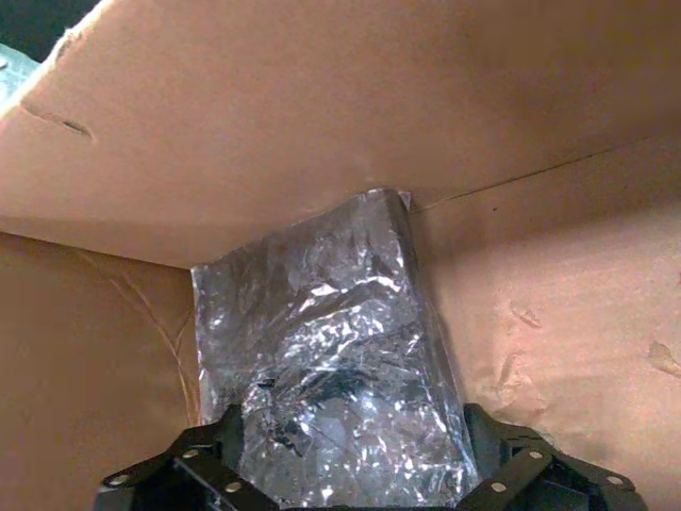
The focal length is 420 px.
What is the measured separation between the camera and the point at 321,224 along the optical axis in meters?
0.219

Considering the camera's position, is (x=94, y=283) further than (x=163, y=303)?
No

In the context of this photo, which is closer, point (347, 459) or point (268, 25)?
point (268, 25)

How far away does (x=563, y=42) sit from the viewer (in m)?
0.116

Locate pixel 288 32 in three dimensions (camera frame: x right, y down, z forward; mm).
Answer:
(-13, -57, 107)

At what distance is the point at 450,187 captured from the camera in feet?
0.649

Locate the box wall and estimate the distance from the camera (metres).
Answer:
(320, 128), 0.147 metres

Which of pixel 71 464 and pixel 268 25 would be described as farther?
pixel 71 464

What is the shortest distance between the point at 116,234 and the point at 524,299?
0.206 metres

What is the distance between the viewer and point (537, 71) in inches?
4.98

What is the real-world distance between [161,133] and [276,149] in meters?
0.040

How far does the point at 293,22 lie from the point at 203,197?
4.13 inches

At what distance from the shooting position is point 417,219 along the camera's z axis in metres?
0.219

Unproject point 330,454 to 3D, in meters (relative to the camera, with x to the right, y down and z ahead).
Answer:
(-0.003, 0.093, 0.193)

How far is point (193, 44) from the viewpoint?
108 mm

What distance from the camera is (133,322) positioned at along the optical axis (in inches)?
9.88

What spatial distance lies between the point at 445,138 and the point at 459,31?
5.2 centimetres

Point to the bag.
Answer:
[331,384]

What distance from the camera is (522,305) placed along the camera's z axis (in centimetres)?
18.1
